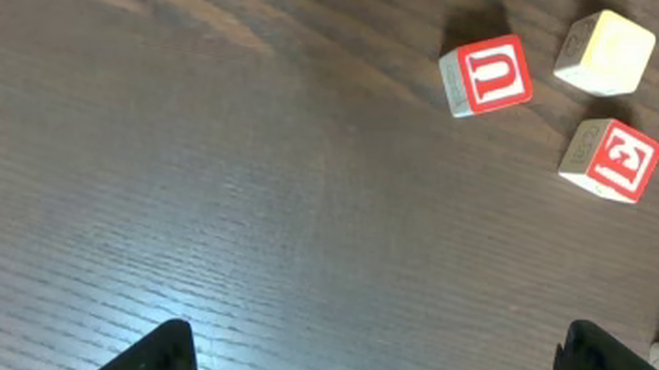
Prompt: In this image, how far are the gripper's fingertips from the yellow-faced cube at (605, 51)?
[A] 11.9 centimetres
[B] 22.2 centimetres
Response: [B] 22.2 centimetres

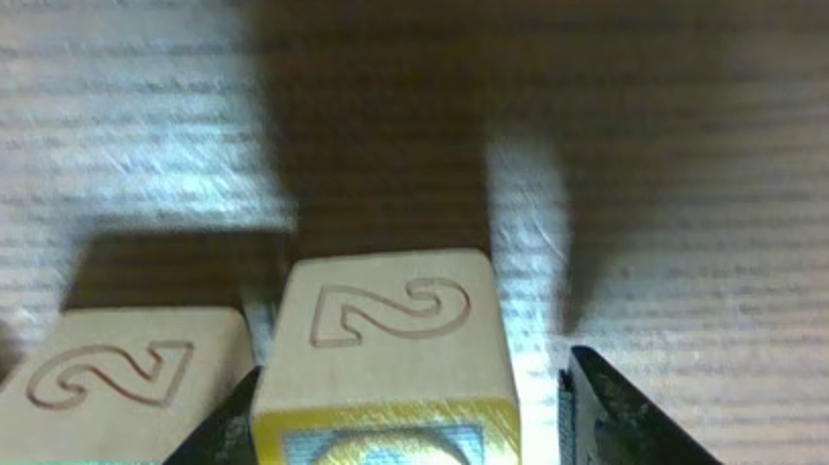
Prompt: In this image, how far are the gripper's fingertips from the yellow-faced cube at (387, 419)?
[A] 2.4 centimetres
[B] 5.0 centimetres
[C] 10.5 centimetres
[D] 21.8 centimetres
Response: [A] 2.4 centimetres

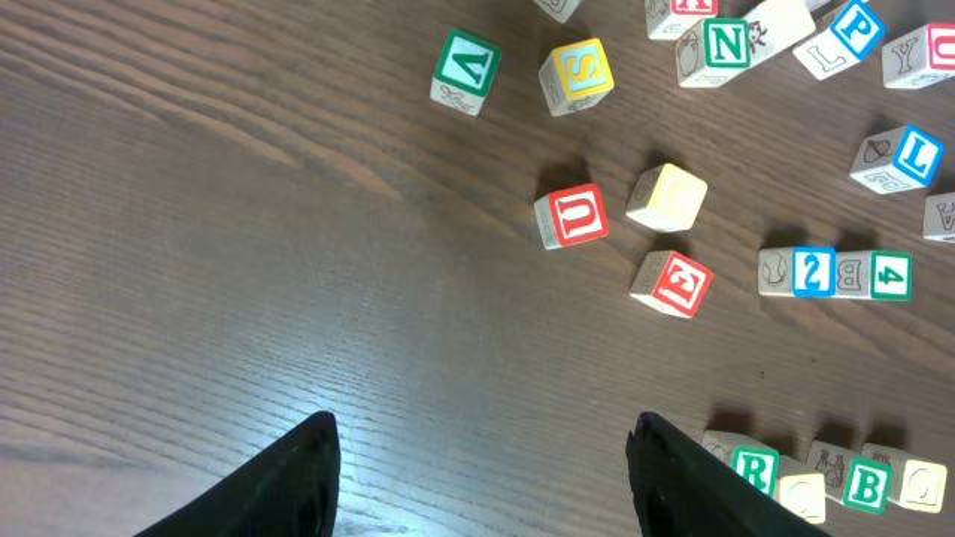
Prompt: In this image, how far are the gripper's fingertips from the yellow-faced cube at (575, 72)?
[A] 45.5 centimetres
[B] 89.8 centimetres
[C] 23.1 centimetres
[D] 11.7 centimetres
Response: [C] 23.1 centimetres

